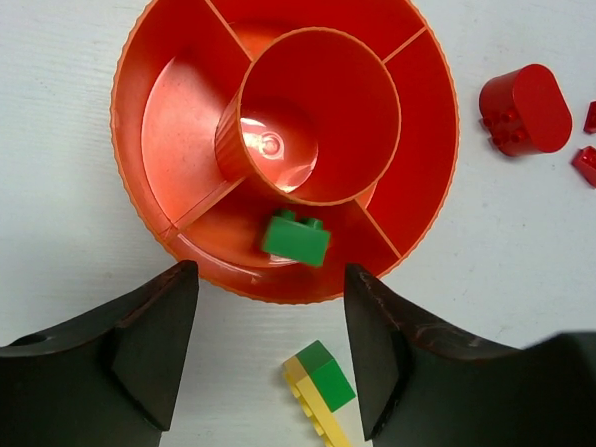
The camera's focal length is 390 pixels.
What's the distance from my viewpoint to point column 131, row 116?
It's about 17.1 centimeters away.
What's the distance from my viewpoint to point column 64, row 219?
It's about 22.5 centimeters away.
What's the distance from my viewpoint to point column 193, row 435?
It's about 25.6 centimeters away.
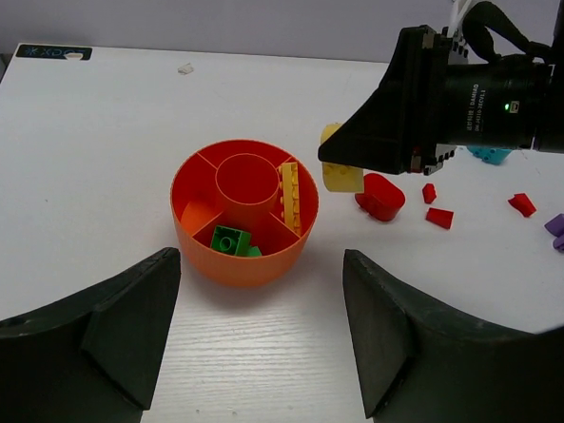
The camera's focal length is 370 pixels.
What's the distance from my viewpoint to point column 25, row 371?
It's about 5.8 centimeters away.
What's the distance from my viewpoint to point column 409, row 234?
It's about 49.8 centimeters away.
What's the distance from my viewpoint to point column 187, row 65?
It's about 62.1 centimeters away.
